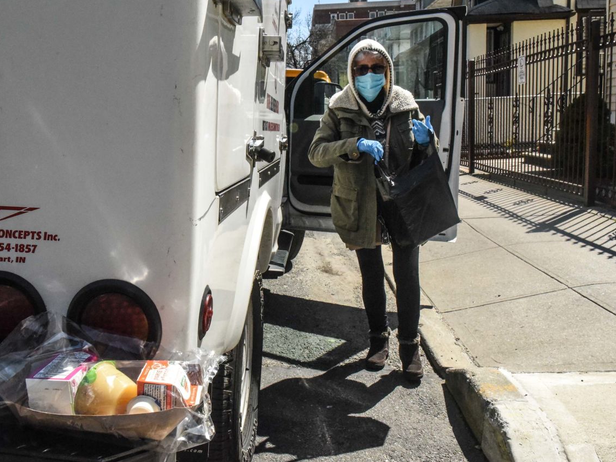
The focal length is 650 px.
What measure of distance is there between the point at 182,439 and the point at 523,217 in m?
6.99

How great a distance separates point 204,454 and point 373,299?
180 centimetres

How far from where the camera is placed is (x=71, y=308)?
1.98 m

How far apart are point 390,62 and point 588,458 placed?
90.8 inches

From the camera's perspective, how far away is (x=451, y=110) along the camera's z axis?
4671mm

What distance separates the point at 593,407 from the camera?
10.8ft

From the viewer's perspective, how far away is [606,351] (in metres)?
4.02

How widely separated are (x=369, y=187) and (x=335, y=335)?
4.71ft

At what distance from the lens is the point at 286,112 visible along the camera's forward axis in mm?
5026

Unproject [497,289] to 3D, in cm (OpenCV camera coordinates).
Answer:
(159, 49, 543)

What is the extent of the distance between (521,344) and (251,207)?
2.31 m

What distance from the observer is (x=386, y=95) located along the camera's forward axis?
375 cm

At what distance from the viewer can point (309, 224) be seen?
5274 millimetres

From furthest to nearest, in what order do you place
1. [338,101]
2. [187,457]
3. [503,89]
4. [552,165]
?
[503,89], [552,165], [338,101], [187,457]

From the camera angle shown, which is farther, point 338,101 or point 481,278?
point 481,278

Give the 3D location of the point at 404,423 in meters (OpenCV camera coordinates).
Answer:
(0.52, 1.05, 3.53)

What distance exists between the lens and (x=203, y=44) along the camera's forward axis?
6.28 feet

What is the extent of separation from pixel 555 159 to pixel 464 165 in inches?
194

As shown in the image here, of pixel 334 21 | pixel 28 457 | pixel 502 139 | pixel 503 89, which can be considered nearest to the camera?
pixel 28 457

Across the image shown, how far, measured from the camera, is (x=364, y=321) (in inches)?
201

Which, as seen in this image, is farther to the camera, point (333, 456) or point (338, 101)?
point (338, 101)

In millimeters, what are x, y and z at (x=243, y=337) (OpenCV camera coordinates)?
(-277, 458, 2787)

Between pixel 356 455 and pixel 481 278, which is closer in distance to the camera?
pixel 356 455
